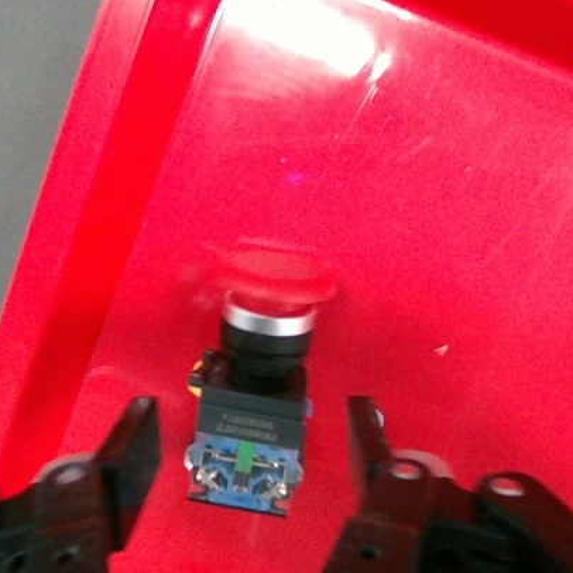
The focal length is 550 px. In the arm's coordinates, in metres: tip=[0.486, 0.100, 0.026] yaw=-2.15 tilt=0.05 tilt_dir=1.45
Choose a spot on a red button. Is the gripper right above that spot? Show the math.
Red button: at (253, 383)
Going straight down, the gripper lands at: (254, 445)
Error right in the image ≈ 0.000 m
Error up in the image ≈ 0.020 m
Image right, in the arm's axes = (cos(yaw), sin(yaw)) = (cos(-2.15), sin(-2.15)) = (-0.547, -0.837)
Image up, in the arm's axes = (-sin(yaw), cos(yaw)) = (0.837, -0.547)
Move = error right · image right + error up · image up = 0.000 · (-0.547, -0.837) + 0.020 · (0.837, -0.547) = (0.017, -0.011) m
Goal = tip + move = (0.486, 0.100) + (0.017, -0.011) = (0.503, 0.089) m
Distance to move = √(0.017² + (-0.011)²) = 0.02025 m
Lined up (within 0.02 m)? 0.02025 ≥ 0.02, so no
